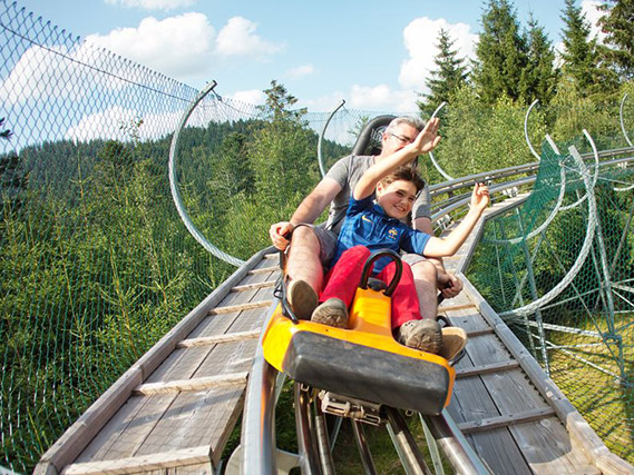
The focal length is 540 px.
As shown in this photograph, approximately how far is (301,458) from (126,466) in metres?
0.54

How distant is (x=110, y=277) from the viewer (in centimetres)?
339

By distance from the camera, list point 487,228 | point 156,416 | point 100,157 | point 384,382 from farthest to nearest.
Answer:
point 487,228
point 100,157
point 156,416
point 384,382

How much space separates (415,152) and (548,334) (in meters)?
12.5

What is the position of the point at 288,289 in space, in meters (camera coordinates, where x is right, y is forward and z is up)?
(-0.09, 1.71, -0.17)

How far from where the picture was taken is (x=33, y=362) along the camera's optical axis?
120 inches

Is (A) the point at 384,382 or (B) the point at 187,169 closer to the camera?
(A) the point at 384,382

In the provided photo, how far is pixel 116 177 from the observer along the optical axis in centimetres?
342

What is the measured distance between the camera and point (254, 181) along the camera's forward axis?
21.3 feet

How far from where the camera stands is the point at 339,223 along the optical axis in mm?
2858

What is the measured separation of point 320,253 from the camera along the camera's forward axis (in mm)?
2129

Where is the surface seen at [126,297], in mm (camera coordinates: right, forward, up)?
(-1087, 3091, -343)

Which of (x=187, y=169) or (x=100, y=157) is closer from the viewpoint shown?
(x=100, y=157)

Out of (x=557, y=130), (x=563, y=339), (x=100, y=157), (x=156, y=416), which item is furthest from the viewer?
(x=557, y=130)

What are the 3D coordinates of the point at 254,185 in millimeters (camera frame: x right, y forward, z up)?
(-748, 6495, 628)

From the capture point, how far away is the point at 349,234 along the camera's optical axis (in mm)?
2240

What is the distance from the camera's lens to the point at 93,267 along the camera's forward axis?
3090 mm

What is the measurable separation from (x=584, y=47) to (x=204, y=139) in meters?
27.7

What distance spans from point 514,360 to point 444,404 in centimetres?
119

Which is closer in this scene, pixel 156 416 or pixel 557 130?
pixel 156 416

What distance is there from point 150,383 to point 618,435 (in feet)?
23.1

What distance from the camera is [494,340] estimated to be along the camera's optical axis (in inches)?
111

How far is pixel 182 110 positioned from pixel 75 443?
113 inches
